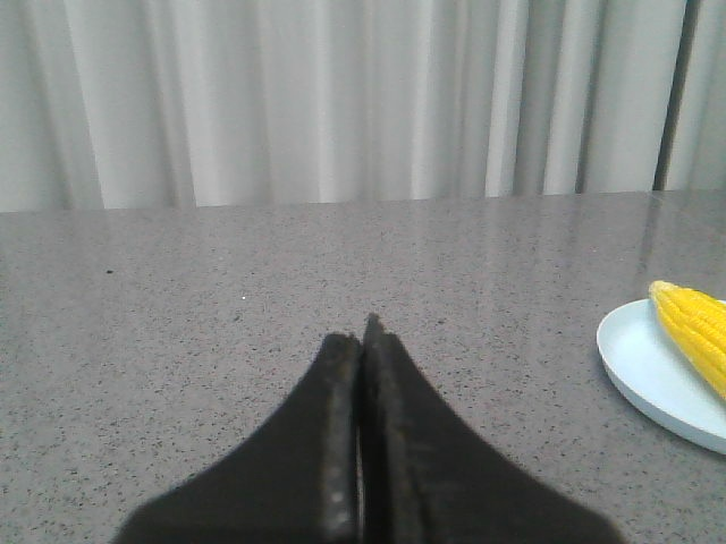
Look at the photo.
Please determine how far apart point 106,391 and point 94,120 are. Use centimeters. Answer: 44.9
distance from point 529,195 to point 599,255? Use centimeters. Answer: 21.0
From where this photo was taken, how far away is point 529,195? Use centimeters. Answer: 79.7
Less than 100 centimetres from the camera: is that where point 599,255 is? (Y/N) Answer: Y.
